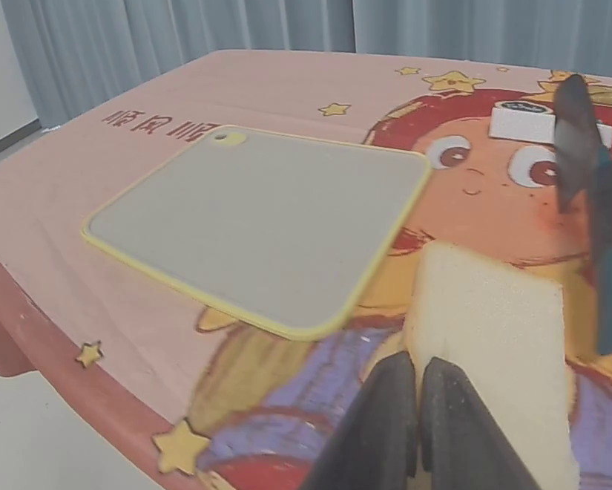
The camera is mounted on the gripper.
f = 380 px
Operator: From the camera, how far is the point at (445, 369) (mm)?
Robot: 86 millimetres
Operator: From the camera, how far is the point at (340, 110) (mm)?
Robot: 424 millimetres
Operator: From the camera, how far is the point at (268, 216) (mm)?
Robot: 294 millimetres
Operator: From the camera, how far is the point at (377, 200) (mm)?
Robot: 283 millimetres
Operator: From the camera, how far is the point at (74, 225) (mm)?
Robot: 343 millimetres
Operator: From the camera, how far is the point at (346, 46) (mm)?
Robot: 1095 millimetres
